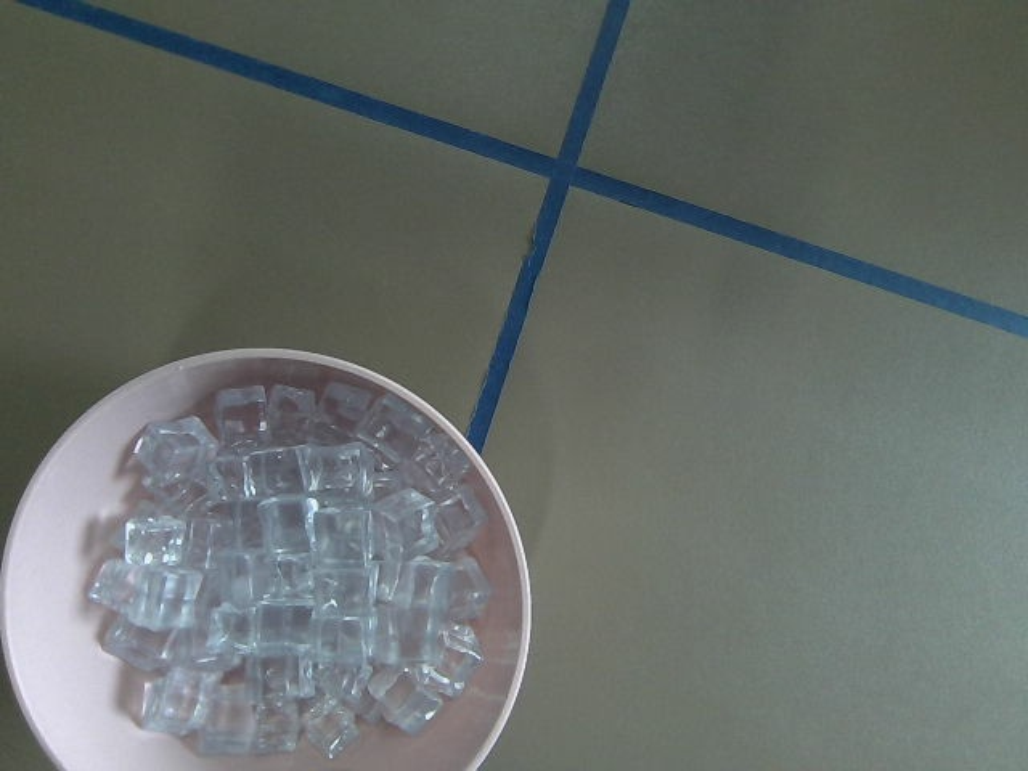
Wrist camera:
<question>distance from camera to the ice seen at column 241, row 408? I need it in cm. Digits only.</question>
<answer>32.4</answer>
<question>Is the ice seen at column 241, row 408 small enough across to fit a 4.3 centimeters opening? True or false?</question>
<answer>true</answer>
